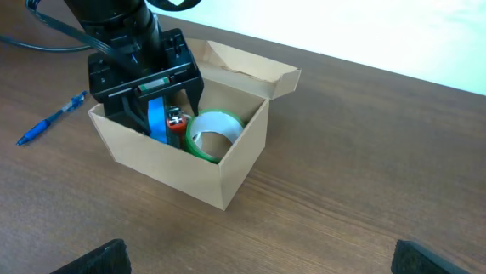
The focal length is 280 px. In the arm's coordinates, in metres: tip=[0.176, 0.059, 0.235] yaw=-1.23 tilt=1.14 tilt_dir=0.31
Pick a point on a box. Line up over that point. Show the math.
Box: pixel (238, 89)
Going straight down, the gripper lands: below the image
Error right in the image ≈ -0.029 m
Error up in the image ≈ 0.290 m
Image right, in the arm's axes = (cos(yaw), sin(yaw)) = (cos(-1.23), sin(-1.23)) = (0.334, -0.942)
Image up, in the arm's axes = (-sin(yaw), cos(yaw)) = (0.942, 0.334)
Move = error right × image right + error up × image up = -0.029 × (0.334, -0.942) + 0.290 × (0.942, 0.334) = (0.263, 0.124) m
Goal = tip + move = (0.176, 0.059) + (0.263, 0.124) = (0.439, 0.183) m
Length of the move = √(0.263² + 0.124²) = 0.291 m
Lined up already (within 0.02 m)? 0.291 ≥ 0.02, so no
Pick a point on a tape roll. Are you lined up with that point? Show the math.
Tape roll: pixel (219, 122)
Going straight down, the gripper lands: below the image
Error right in the image ≈ -0.057 m
Error up in the image ≈ 0.272 m
Image right, in the arm's axes = (cos(yaw), sin(yaw)) = (cos(-1.23), sin(-1.23)) = (0.334, -0.942)
Image up, in the arm's axes = (-sin(yaw), cos(yaw)) = (0.942, 0.334)
Move = error right × image right + error up × image up = -0.057 × (0.334, -0.942) + 0.272 × (0.942, 0.334) = (0.237, 0.145) m
Goal = tip + move = (0.176, 0.059) + (0.237, 0.145) = (0.413, 0.204) m
Length of the move = √(0.237² + 0.145²) = 0.278 m
Lined up (within 0.02 m)? 0.278 ≥ 0.02, so no
